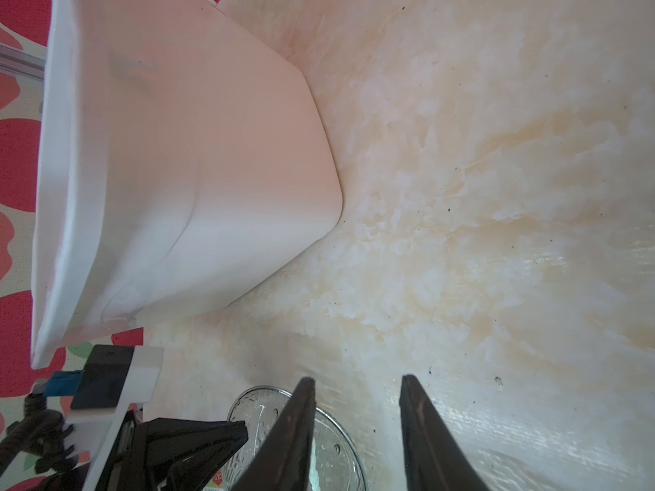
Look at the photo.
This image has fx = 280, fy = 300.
**Question:** Gripper vs the bin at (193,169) in the camera picture: move up or move down to point straight at it? Answer in a sentence.
**Answer:** As shown by the wrist cam, the gripper reaches the bin in aim by moving up.

**Question:** How far laterally do the gripper fingers have to travel to be aligned with the bin? Roughly is fine. Answer in a sentence.
**Answer:** I need to move sideways to line up with the bin, and the move is 9 cm to the left.

**Question:** Looking down the gripper's axis, how far ahead of the tips is the bin? Roughly is fine. Answer in a sentence.
**Answer:** The along-axis distance from the fingertips to the bin works out to 9 cm.

